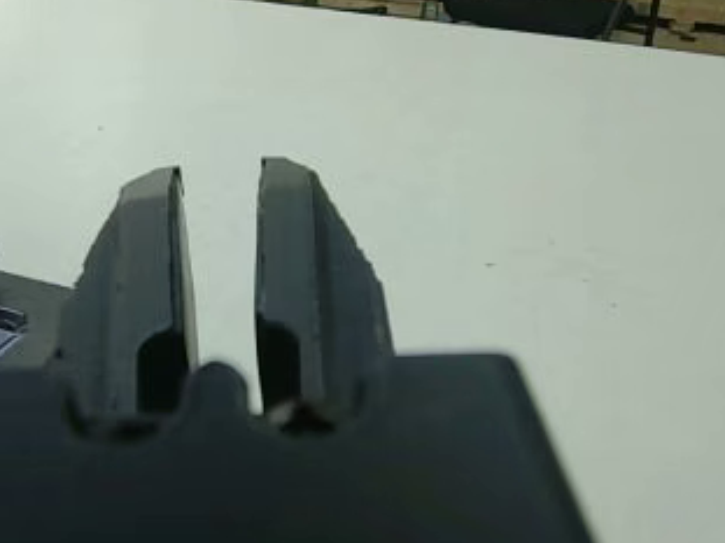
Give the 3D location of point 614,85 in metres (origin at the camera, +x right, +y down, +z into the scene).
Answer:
(0.186, -0.141, 0.550)

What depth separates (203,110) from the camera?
42.9cm

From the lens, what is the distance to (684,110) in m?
0.51

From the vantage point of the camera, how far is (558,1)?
2.21 m

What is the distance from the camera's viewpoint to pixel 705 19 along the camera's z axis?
251.5 centimetres

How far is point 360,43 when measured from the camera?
0.60 m

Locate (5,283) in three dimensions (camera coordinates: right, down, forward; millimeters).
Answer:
(-122, 5, 223)

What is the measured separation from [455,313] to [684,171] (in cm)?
21.3

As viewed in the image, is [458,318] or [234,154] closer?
[458,318]

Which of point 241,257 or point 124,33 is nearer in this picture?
point 241,257

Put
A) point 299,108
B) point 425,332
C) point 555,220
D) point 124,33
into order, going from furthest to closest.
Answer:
1. point 124,33
2. point 299,108
3. point 555,220
4. point 425,332

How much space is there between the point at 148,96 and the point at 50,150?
0.10 meters

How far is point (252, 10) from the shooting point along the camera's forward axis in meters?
0.68

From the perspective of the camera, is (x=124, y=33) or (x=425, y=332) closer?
(x=425, y=332)

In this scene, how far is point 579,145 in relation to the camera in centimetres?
43.8

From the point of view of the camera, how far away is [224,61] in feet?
1.71

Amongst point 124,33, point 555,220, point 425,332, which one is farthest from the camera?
point 124,33

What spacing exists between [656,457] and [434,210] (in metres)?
0.15

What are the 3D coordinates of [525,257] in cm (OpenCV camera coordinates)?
(6.9, -0.7, 31.8)

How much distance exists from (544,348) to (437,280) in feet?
0.16

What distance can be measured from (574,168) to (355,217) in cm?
14.3

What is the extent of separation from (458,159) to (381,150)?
43 mm

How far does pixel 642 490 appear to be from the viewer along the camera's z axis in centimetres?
21.8
